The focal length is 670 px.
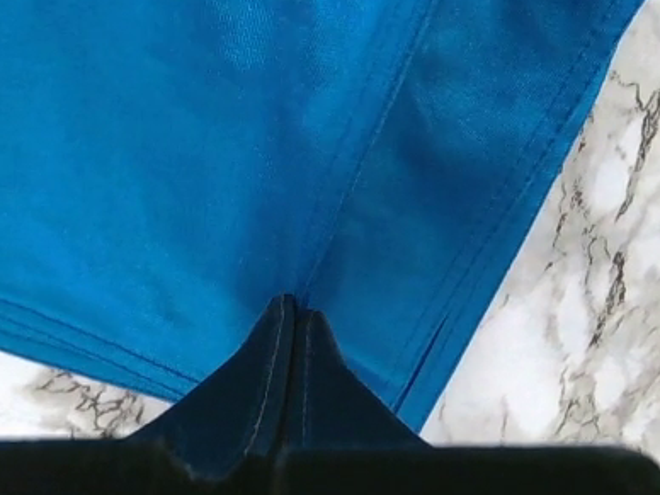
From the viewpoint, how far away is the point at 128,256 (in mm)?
174

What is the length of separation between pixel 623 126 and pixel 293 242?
8.7 cm

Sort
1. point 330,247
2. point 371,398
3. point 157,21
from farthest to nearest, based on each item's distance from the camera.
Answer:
point 330,247
point 157,21
point 371,398

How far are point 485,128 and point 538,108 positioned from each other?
0.01m

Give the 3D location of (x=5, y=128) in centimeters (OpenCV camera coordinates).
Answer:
(-7.9, -2.9, 16.1)

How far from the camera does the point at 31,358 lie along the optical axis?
0.19 m

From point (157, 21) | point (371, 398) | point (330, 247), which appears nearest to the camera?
point (371, 398)

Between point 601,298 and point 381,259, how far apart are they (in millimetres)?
65

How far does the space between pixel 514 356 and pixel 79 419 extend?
13.4 centimetres

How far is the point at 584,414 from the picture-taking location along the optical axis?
0.20 m

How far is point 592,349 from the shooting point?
0.636 feet

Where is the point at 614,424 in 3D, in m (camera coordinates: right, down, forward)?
(0.089, 0.055, 0.206)

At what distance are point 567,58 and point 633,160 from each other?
34mm

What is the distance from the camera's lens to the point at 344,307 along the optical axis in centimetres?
18.2

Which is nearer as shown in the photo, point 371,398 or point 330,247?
point 371,398

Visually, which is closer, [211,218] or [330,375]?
[330,375]

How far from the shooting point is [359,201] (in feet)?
0.55

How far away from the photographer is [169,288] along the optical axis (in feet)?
0.58

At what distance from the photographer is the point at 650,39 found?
0.511 feet

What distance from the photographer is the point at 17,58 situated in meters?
0.15

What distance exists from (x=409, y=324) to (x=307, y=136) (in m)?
0.06

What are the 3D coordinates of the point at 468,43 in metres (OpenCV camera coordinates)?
(0.032, -0.047, 0.151)
